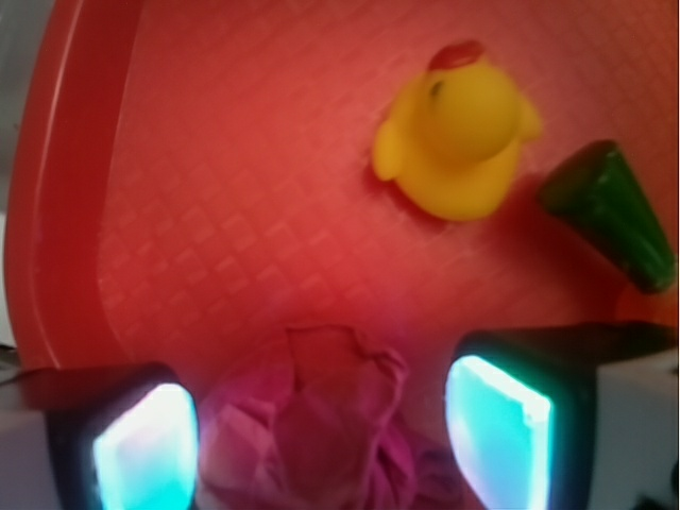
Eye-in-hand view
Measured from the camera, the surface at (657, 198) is 9 cm away.
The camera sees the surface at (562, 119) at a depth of 9 cm.
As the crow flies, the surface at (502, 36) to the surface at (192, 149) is 9 cm.
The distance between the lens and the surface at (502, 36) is 9 cm.
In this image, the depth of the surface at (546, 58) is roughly 9 cm.
